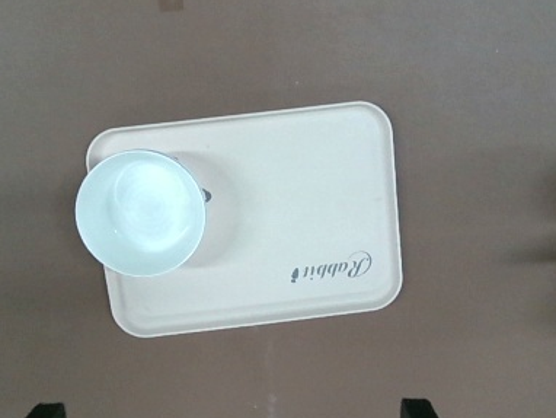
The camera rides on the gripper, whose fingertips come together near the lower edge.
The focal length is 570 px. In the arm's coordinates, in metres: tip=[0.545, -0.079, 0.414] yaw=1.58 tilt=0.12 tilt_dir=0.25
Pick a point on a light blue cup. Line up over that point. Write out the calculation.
Light blue cup: at (140, 210)
Spot straight below the gripper: (250, 177)
Offset right in the image ≈ -0.110 m
Offset up in the image ≈ -0.027 m
Image right, in the arm's axes = (cos(yaw), sin(yaw)) = (cos(1.58), sin(1.58)) = (-0.009, 1.000)
Image up, in the arm's axes = (-sin(yaw), cos(yaw)) = (-1.000, -0.009)
Move = offset right · image right + offset up · image up = -0.110 · (-0.009, 1.000) + (-0.027) · (-1.000, -0.009) = (0.028, -0.110) m
Goal = tip + move = (0.545, -0.079) + (0.028, -0.110) = (0.573, -0.189) m
Distance to move = √(0.028² + (-0.110)²) = 0.114 m
Lined up before the move (within 0.02 m)? 0.114 ≥ 0.02, so no
